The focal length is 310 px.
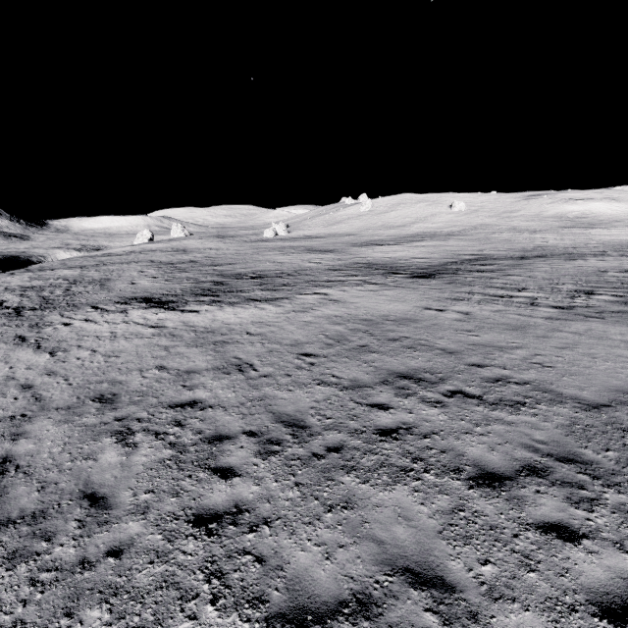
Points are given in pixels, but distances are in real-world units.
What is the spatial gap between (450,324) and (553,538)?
10.1 metres

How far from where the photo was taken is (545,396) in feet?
27.4

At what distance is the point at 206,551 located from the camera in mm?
4871

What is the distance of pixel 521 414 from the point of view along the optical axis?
7.70 meters

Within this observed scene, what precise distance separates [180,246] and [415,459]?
65073mm

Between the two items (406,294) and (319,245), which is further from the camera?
(319,245)

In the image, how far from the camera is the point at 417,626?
386cm

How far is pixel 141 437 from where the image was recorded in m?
7.62

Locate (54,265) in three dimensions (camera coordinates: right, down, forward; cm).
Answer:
(-3658, -684, 4425)

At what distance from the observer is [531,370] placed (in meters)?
9.75

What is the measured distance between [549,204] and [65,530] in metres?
83.4

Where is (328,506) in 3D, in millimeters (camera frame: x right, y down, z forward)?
(250, 3389, 5520)

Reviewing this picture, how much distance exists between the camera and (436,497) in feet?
18.4

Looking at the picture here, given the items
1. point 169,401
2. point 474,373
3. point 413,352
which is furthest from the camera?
point 413,352

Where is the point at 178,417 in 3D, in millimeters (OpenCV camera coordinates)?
(-3601, 2743, 8320)

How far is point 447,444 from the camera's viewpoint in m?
6.86

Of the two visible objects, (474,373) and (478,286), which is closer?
(474,373)

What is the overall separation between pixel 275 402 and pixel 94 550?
466 cm

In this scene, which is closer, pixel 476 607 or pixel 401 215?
pixel 476 607

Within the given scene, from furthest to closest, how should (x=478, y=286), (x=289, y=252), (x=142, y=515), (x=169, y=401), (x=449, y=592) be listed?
1. (x=289, y=252)
2. (x=478, y=286)
3. (x=169, y=401)
4. (x=142, y=515)
5. (x=449, y=592)

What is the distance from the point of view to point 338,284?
78.3ft

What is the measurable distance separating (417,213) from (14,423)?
79.4 meters

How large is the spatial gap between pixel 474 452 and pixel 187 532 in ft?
18.6
